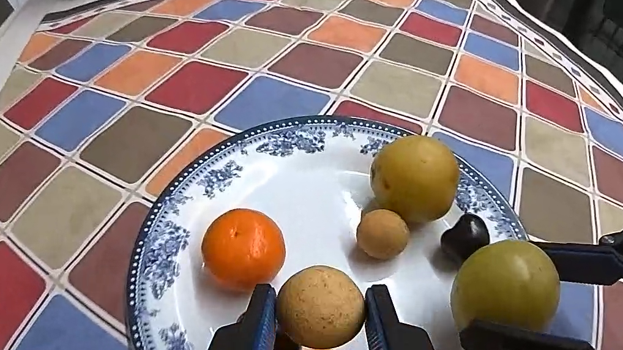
<question>which is narrower irl: the large orange located at 244,252 or the small tan round fruit located at 319,304?</question>
<answer>the small tan round fruit</answer>
<question>Work out the camera-relative left/right, up/down and forward/back move that takes the large orange located at 244,252 to the spot where the blue-and-white plate located at 302,172 is. I need it in mm. A rough figure will do.</question>
<answer>right by 22 millimetres / up by 40 millimetres / forward by 69 millimetres</answer>
<question>Going from the large orange located at 244,252 to the small tan round fruit located at 319,304, what are the camera-frame left/right, up/down and forward/back distances? I need it in mm. A rough figure will do.</question>
<answer>right by 33 millimetres / down by 7 millimetres / back by 57 millimetres</answer>
